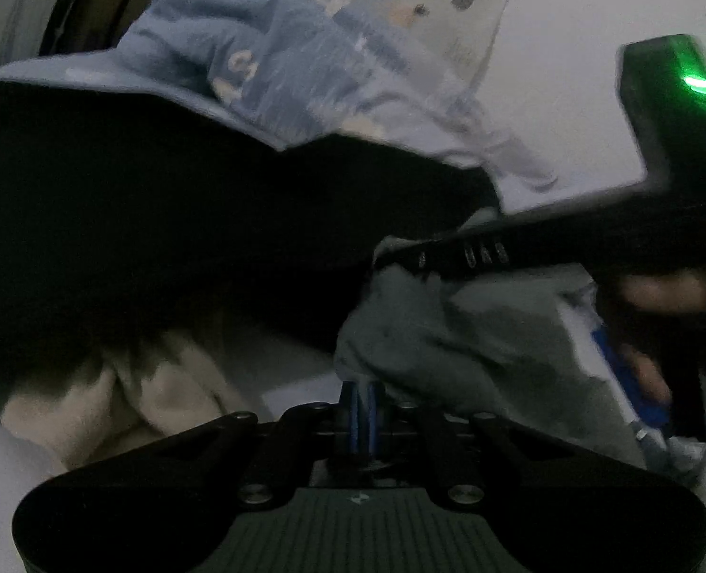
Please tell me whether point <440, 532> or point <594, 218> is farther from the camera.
point <594, 218>
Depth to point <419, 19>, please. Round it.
0.85 m
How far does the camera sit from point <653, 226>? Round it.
0.09 m
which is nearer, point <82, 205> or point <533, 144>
point <82, 205>
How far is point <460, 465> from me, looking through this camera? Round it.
0.07 m
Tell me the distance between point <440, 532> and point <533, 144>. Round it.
0.97 m
